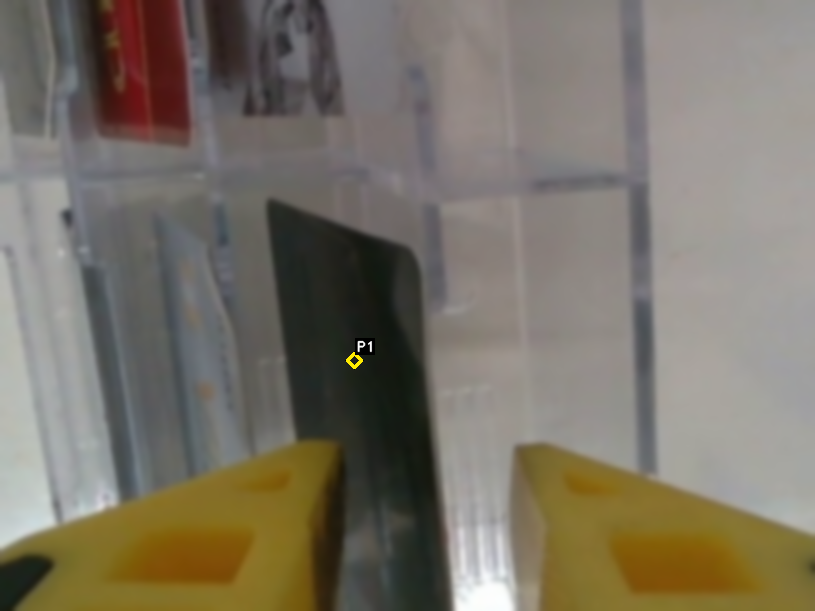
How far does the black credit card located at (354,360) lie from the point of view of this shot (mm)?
Estimated at 95 millimeters.
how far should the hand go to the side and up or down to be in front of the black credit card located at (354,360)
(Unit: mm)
9 millimeters left and 12 millimeters up, then it's aligned.
